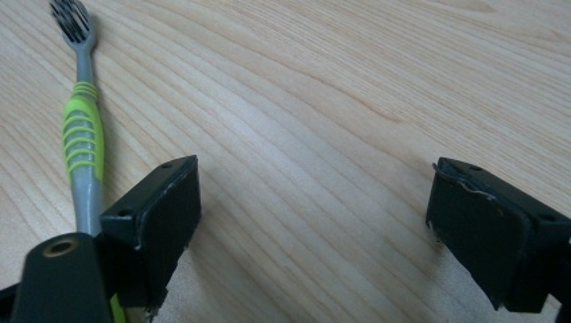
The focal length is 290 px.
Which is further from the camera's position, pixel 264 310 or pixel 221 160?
pixel 221 160

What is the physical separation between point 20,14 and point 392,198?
204 mm

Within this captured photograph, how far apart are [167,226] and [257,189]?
39 mm

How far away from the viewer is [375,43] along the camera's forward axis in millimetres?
141

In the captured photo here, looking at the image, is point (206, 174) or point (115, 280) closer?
point (115, 280)

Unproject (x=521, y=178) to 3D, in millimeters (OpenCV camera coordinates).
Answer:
(88, 6, 108)

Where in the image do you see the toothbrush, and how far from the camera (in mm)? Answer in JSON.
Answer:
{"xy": [84, 137], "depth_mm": 102}

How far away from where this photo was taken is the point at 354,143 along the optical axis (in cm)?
11.5

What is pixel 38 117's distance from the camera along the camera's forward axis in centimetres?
12.1

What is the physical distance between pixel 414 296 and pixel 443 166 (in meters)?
0.041

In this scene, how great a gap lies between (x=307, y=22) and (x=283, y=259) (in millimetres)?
116

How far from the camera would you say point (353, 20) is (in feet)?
0.487

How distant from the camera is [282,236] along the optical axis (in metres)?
0.098

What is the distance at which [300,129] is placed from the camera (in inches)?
4.64

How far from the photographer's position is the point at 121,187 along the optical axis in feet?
0.349

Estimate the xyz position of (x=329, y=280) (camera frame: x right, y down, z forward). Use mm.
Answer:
(14, 37, 92)

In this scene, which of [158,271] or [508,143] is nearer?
[158,271]

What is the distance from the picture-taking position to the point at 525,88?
0.128 metres
